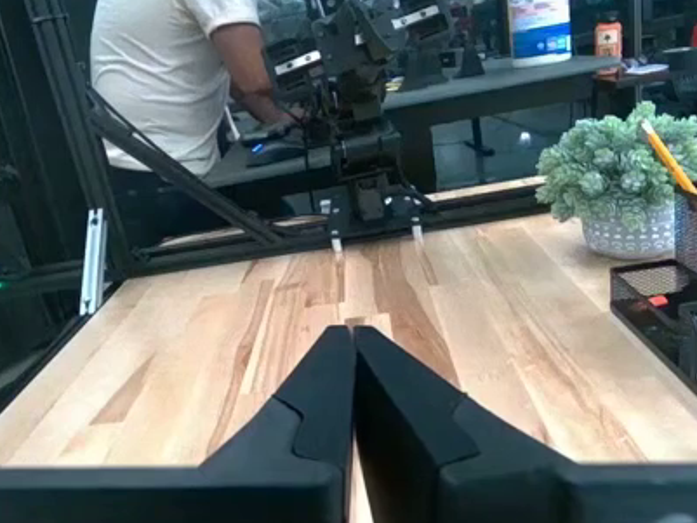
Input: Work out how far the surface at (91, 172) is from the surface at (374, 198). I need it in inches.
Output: 14.6
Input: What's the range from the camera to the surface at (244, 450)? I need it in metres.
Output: 0.060
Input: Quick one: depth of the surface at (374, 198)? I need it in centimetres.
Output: 74.0
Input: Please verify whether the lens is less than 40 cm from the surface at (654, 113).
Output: no
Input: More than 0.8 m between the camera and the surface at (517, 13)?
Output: yes
